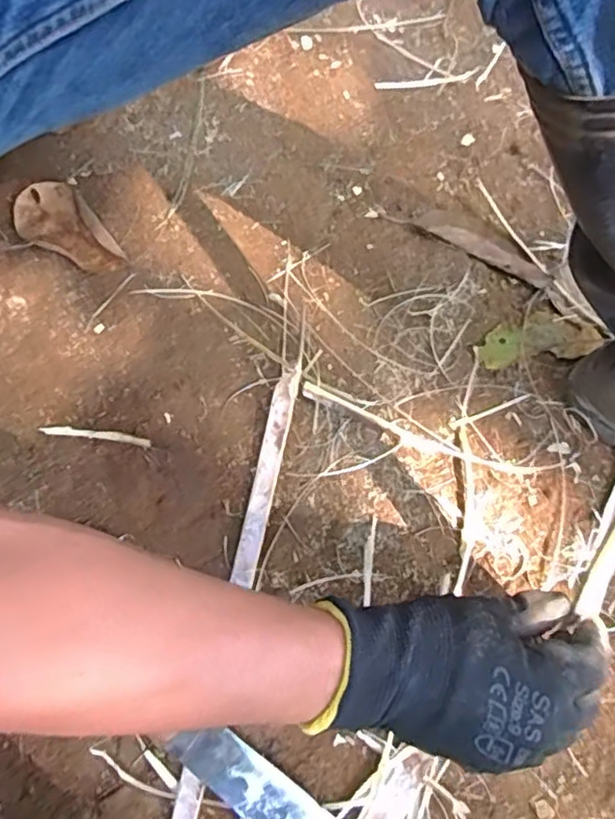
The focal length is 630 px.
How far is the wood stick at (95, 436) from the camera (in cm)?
49.1
